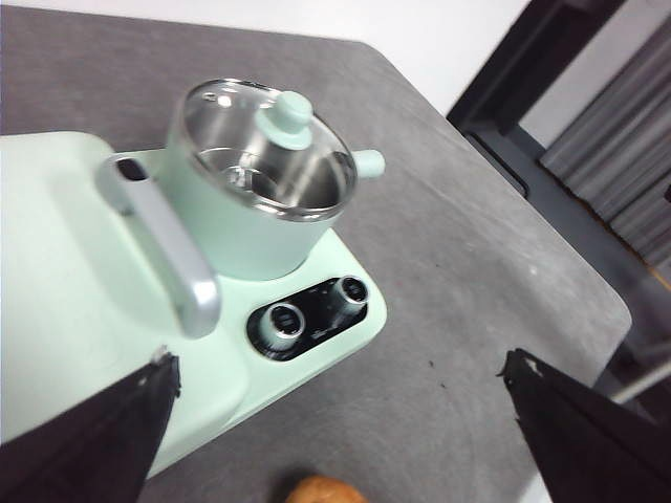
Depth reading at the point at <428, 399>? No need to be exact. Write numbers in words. forty-nine centimetres
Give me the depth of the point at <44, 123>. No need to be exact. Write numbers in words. forty-eight centimetres
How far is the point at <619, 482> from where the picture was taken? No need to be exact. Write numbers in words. eight centimetres
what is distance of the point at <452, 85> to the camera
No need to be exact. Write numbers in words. one hundred fifty-two centimetres
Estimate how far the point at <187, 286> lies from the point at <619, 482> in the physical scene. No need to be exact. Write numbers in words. twenty-six centimetres
